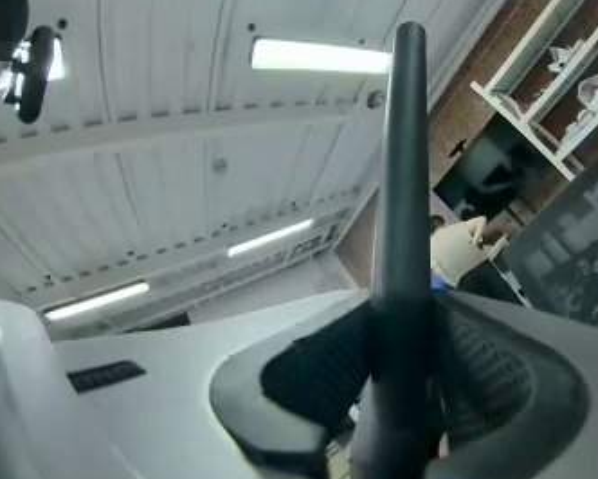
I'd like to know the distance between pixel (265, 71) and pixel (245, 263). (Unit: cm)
They're about 349.7 cm apart.

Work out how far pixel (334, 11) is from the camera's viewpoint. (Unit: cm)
It's roughly 172.7 cm from the lens.

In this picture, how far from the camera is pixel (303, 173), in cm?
About 373.7 cm.

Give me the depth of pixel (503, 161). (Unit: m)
Its depth is about 2.041 m.

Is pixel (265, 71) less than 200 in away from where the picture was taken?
Yes

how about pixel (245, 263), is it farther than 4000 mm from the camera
Yes

